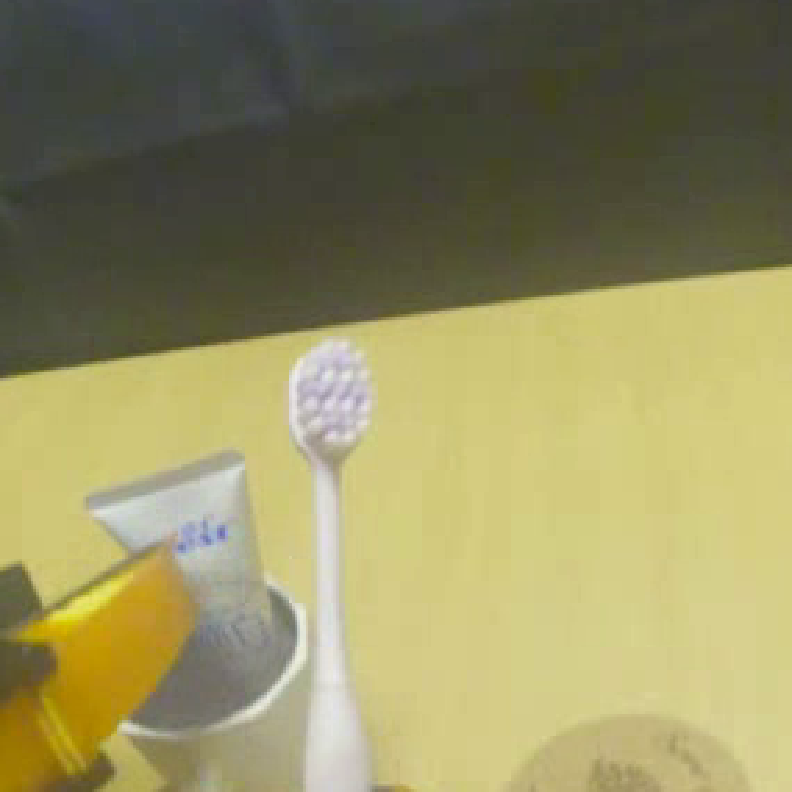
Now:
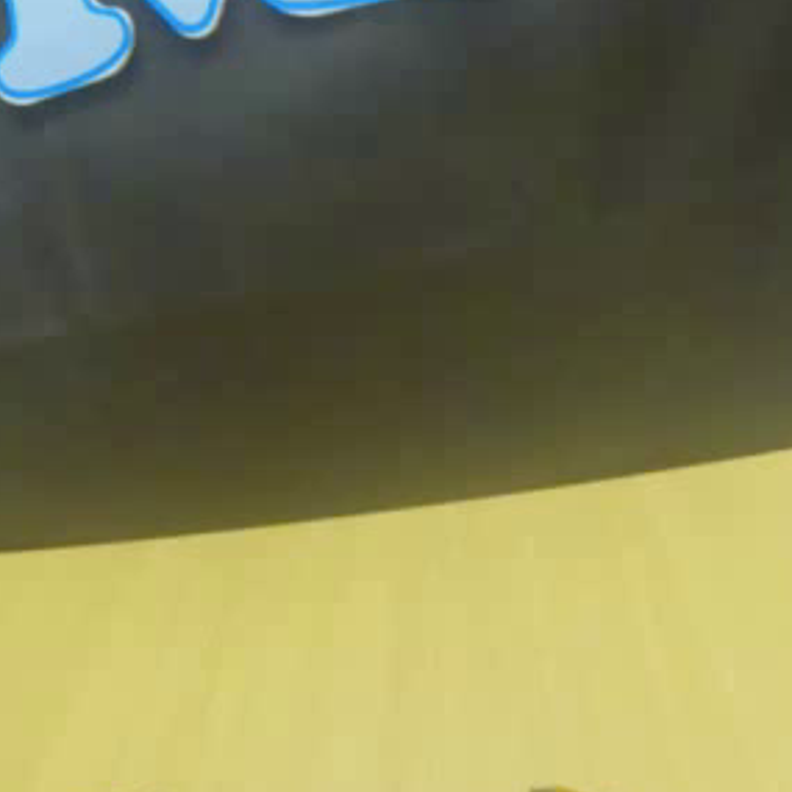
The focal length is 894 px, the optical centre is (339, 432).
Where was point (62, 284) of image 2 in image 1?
[276, 77]
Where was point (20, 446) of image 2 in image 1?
[228, 241]
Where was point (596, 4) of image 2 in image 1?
out of view
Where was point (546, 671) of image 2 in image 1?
out of view
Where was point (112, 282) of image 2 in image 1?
[330, 73]
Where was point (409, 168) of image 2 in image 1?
out of view
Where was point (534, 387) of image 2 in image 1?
[750, 179]
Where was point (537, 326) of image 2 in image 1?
[755, 120]
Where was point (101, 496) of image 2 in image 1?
[312, 288]
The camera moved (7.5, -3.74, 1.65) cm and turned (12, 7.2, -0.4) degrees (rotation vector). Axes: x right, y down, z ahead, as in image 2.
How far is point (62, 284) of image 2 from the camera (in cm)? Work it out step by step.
Match in image 1: (276, 77)
Lens distortion: too large to triangulate
Depth by eye ≈ 59.0 cm
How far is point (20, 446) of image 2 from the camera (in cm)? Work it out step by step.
Match in image 1: (228, 241)
Lens distortion: too large to triangulate
Depth by eye ≈ 65.6 cm
